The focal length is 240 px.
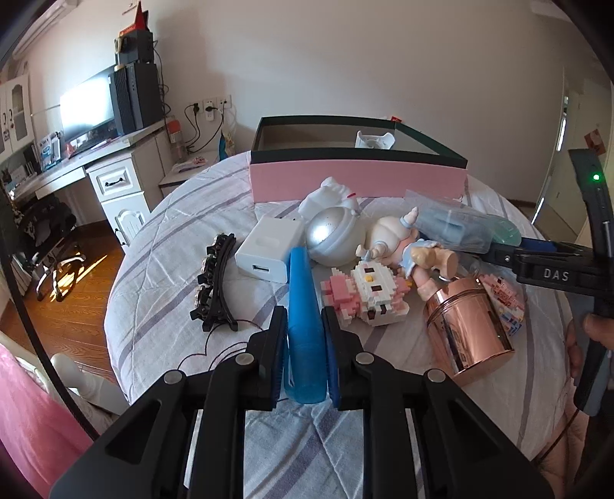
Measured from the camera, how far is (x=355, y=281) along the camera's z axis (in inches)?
5.52

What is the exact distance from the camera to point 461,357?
8.8 centimetres

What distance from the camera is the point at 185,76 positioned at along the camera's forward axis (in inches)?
37.39

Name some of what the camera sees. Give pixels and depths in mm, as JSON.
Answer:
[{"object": "shiny rose-gold cylindrical tin", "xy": [470, 330], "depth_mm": 92}, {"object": "white square charger block", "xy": [267, 253], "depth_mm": 161}, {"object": "black hair clip", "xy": [215, 284], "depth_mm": 150}, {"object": "striped white bedspread", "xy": [161, 245], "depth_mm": 192}]

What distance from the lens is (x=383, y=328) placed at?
134 millimetres

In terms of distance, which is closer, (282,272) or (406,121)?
(282,272)

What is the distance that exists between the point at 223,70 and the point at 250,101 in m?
0.261

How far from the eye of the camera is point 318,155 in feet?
0.753

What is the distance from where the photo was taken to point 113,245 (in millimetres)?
1305

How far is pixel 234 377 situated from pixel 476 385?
136mm

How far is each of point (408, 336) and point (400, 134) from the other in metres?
0.419

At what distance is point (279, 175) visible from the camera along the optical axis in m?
0.238

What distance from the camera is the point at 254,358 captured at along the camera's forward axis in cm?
7.6

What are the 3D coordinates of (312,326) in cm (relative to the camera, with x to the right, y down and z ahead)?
(0.5, 3.2, 9.9)

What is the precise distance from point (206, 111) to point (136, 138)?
51.2 centimetres

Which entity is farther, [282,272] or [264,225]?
[264,225]

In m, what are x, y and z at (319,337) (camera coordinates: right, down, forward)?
(0.008, 0.036, 0.095)

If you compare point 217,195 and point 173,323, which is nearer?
point 173,323
